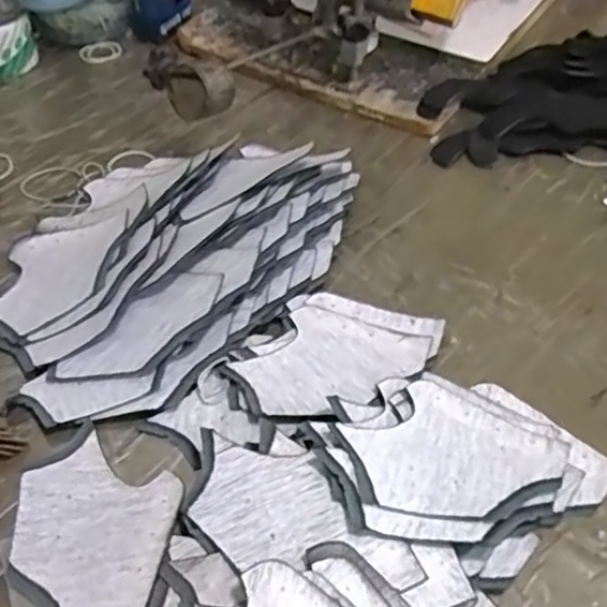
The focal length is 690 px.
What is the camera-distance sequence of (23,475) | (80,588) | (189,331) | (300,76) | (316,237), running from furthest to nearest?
(300,76) → (316,237) → (189,331) → (23,475) → (80,588)

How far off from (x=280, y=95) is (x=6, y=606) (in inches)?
22.44

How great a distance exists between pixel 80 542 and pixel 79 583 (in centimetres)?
2.5

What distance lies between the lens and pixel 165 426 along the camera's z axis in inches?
18.12

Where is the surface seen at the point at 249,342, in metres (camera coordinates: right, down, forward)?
(-0.040, 0.029, 0.503)

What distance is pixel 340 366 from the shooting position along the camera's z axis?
19.22 inches

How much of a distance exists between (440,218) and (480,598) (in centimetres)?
34.1

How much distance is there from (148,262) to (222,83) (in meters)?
0.183

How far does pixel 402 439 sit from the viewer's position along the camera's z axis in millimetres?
432

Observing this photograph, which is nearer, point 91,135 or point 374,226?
point 374,226

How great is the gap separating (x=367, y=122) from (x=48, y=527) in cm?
51.3

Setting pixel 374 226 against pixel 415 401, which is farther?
pixel 374 226

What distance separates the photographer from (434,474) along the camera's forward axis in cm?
41.5

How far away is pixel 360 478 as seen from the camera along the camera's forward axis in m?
0.402

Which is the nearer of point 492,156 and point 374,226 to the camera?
point 374,226

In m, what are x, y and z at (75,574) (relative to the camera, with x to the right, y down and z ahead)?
(-0.131, 0.155, 0.385)

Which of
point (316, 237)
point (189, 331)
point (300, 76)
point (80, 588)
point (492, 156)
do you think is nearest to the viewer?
point (80, 588)

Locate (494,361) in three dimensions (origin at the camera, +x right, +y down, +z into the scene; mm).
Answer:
(139, 43, 512)

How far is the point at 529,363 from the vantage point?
512 mm

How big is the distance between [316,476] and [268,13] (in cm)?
53.4

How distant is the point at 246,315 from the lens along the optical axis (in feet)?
1.679

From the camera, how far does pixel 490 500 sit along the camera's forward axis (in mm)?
400

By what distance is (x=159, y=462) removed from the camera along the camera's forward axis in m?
0.445
